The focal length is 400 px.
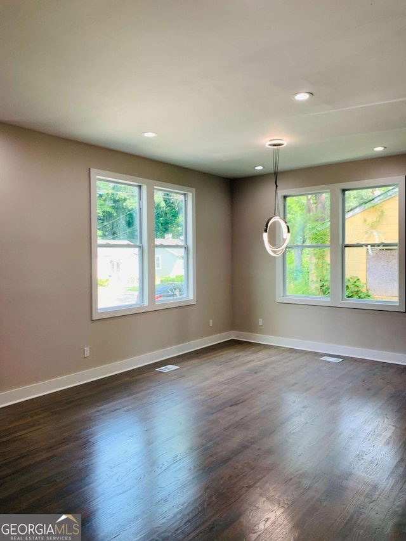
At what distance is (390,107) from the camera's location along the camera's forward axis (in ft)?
11.5

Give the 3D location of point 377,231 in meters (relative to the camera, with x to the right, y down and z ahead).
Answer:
(2.43, -0.55, 5.56)

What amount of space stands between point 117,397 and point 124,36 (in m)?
3.24

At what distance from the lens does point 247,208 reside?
6789 millimetres

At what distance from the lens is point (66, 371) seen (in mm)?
4426

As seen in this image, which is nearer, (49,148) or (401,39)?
(401,39)

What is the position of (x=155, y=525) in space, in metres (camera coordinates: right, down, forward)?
(-0.26, 1.36, 2.13)

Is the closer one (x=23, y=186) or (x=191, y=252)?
(x=23, y=186)

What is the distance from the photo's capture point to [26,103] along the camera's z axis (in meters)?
3.32

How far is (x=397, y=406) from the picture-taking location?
380 centimetres

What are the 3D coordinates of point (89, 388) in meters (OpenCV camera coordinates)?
(-1.25, 1.30, 4.39)

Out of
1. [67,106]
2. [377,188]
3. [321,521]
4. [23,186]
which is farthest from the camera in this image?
[377,188]

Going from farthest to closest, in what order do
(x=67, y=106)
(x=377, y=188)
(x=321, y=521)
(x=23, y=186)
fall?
1. (x=377, y=188)
2. (x=23, y=186)
3. (x=67, y=106)
4. (x=321, y=521)

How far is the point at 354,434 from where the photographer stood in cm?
322

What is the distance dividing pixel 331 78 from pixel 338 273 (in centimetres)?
341

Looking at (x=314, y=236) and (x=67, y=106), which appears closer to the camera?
(x=67, y=106)

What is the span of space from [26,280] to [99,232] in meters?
1.10

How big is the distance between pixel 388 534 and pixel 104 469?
175cm

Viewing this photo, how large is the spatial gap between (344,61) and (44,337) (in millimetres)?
3699

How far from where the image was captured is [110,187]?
499 cm

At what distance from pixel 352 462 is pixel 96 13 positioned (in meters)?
3.20

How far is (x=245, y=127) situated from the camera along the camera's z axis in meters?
4.07

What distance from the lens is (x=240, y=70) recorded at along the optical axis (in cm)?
274
